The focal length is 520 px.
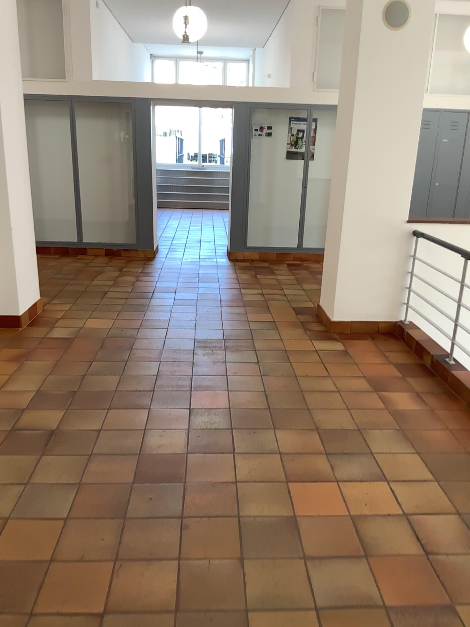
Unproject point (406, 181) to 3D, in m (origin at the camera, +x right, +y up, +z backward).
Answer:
(1.45, 1.05, -4.38)

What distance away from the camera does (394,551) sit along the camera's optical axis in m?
2.17

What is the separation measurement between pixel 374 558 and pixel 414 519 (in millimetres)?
341

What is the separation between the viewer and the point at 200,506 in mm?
2393

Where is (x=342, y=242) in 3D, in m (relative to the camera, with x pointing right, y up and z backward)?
(0.94, 0.55, -4.51)

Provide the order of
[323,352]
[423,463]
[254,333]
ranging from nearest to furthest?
[423,463] → [323,352] → [254,333]

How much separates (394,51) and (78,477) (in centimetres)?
380

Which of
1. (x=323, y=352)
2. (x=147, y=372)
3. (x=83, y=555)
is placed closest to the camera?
(x=83, y=555)

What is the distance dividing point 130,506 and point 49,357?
6.27 ft

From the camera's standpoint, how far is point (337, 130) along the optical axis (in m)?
4.30

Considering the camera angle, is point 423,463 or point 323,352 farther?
point 323,352

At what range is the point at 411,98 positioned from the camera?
164 inches

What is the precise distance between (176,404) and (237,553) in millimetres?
1339

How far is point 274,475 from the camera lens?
2645 mm

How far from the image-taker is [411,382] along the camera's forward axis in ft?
12.4

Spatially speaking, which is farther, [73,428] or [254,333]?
[254,333]

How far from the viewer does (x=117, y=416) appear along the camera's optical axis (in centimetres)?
316

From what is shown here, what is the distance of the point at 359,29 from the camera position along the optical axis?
4.02m

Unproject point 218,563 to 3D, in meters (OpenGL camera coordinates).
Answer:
(-0.06, -1.02, -2.07)

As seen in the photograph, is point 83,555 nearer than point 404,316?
Yes

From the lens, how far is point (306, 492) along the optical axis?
2.52m

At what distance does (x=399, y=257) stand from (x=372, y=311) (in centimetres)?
53

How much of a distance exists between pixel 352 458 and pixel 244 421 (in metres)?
0.69
